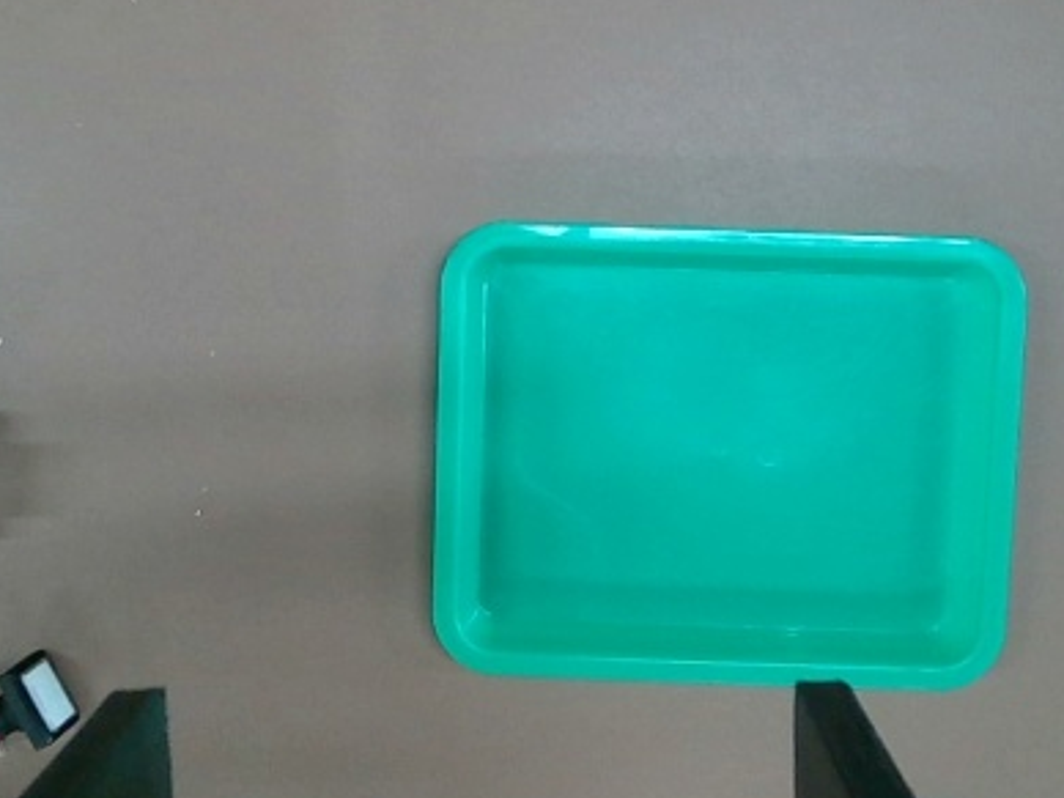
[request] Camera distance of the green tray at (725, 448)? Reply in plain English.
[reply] Depth: 63.3 cm.
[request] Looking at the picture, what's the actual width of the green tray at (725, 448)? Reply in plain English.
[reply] Close to 33.1 cm.
